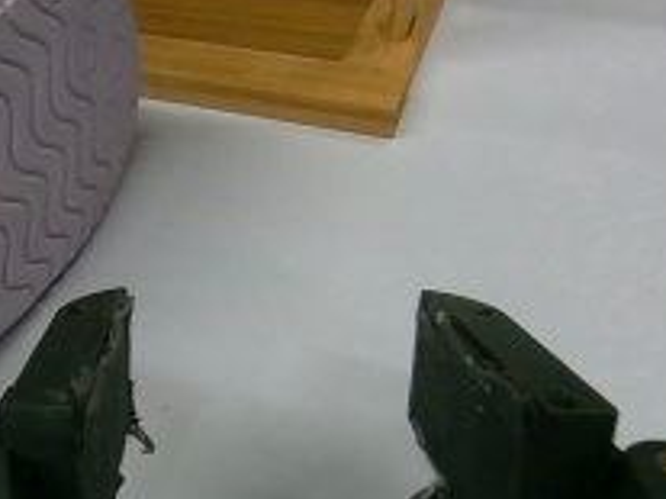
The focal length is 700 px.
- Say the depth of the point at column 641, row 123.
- 8.3 inches
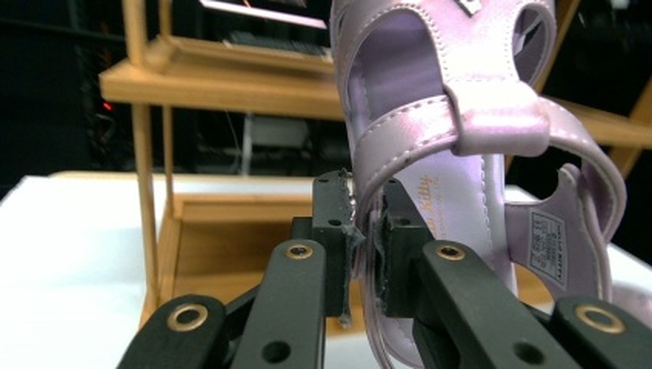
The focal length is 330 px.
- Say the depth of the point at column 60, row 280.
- 11.0 inches
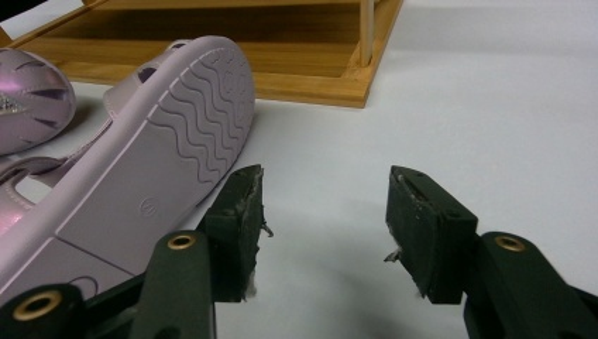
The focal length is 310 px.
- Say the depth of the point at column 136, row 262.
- 4.9 inches
